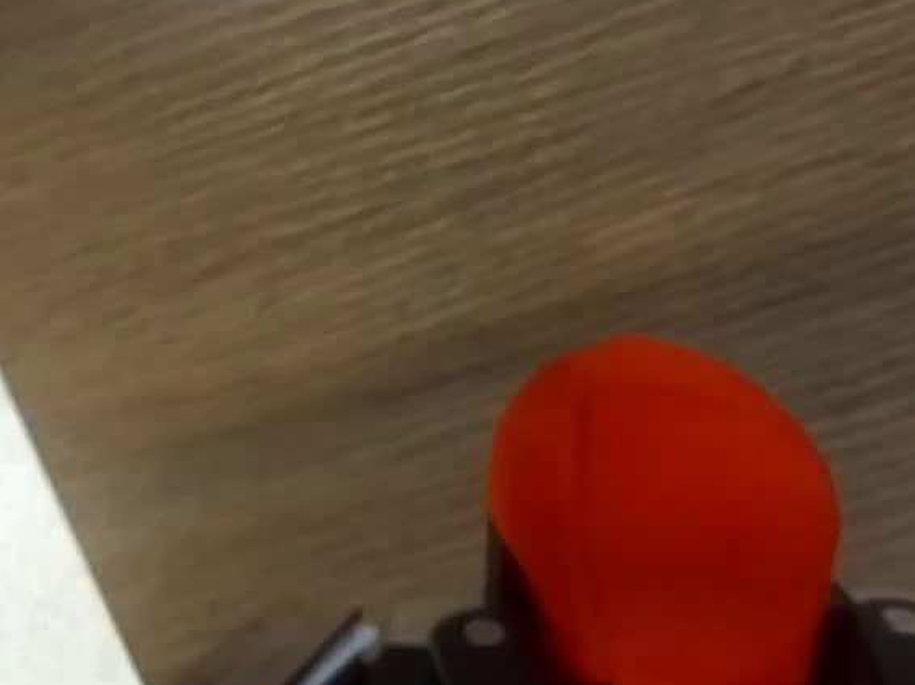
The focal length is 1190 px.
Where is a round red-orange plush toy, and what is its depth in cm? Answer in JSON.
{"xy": [665, 518], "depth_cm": 13.6}
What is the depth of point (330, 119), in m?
0.199
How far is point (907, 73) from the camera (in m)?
0.184
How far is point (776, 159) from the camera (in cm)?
19.1
